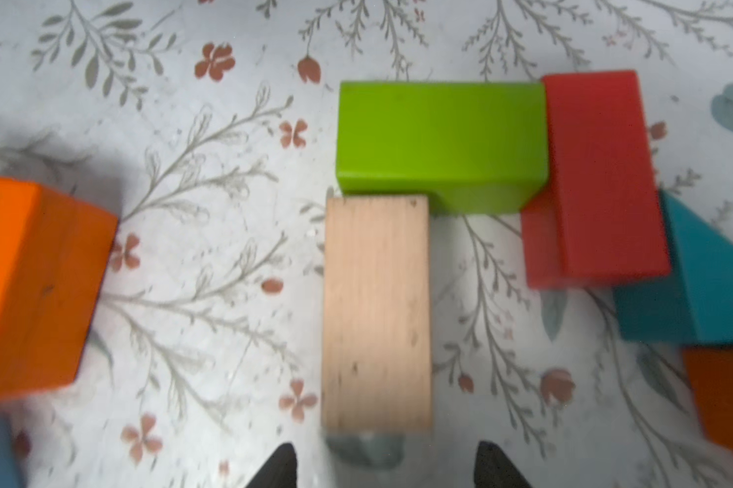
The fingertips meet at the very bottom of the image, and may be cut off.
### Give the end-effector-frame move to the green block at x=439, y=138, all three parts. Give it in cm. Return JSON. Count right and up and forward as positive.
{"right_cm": 1.3, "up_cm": 7.8, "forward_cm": 3.8}

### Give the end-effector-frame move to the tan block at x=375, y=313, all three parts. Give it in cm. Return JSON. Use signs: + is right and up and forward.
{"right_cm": -0.5, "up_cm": 4.0, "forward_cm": 1.2}

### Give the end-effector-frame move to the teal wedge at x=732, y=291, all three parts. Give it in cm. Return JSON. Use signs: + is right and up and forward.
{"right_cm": 8.9, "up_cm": 4.5, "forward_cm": 1.4}

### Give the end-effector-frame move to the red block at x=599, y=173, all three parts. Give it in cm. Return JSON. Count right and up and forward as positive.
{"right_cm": 5.8, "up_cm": 7.0, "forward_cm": 3.3}

